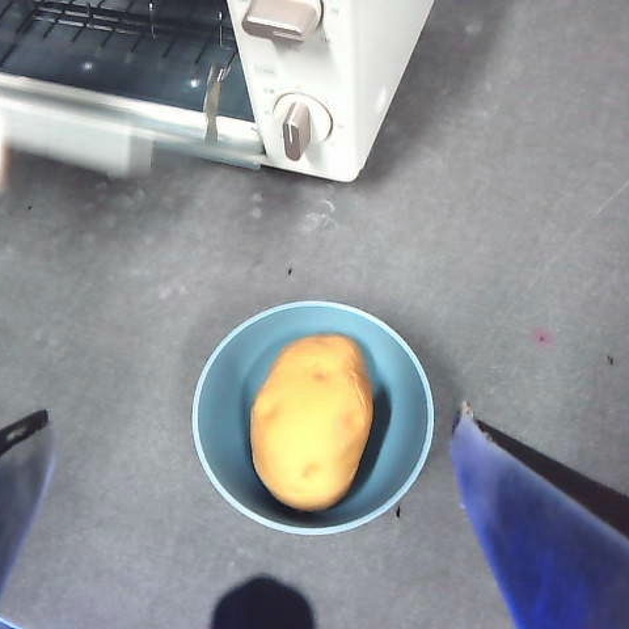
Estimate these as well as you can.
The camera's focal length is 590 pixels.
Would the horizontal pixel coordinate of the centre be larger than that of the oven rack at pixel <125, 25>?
Yes
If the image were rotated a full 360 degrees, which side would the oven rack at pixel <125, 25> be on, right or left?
Left
